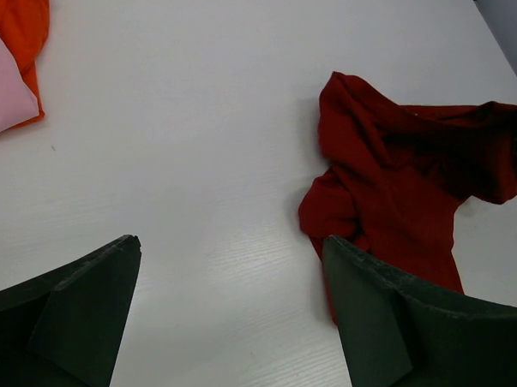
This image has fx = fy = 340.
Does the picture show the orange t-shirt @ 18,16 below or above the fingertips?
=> above
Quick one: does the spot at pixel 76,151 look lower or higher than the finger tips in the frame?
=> higher
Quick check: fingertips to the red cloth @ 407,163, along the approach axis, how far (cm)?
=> 23.7
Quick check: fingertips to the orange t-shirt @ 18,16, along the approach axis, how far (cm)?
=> 30.7
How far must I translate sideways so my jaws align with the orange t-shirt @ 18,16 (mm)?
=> left by 241
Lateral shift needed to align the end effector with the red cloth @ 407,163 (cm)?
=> right by 22.3
